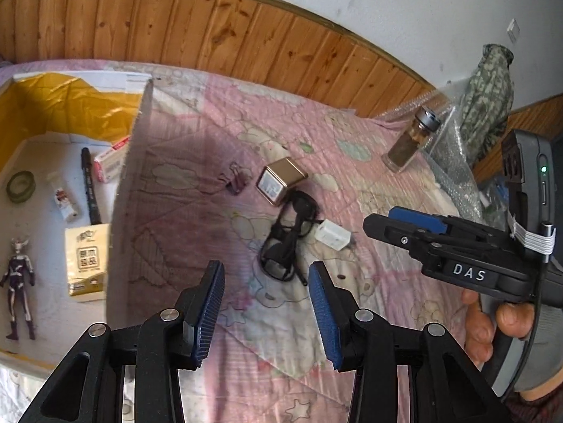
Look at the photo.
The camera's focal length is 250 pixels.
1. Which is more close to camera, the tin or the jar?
The tin.
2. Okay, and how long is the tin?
6.5 centimeters.
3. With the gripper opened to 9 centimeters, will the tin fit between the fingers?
Yes.
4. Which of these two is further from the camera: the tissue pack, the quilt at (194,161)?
The quilt.
